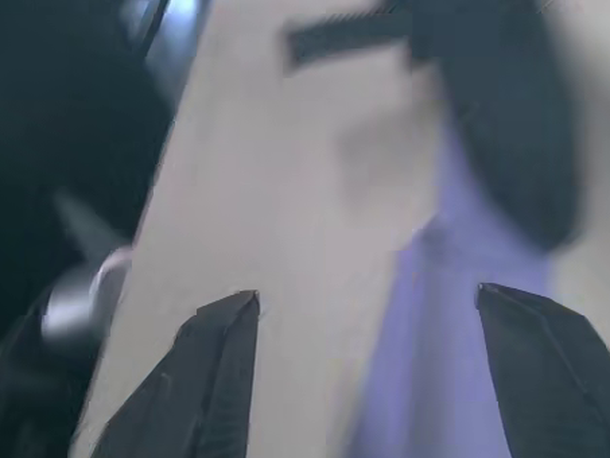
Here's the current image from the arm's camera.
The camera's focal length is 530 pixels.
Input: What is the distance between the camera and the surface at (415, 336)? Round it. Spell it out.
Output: fourteen centimetres
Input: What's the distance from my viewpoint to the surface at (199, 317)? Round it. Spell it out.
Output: eight centimetres
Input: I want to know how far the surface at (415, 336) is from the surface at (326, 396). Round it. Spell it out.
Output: three centimetres
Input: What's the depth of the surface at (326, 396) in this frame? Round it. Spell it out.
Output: thirteen centimetres
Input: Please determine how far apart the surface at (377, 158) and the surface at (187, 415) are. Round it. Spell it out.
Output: thirteen centimetres
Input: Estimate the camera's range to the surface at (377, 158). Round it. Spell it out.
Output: eighteen centimetres
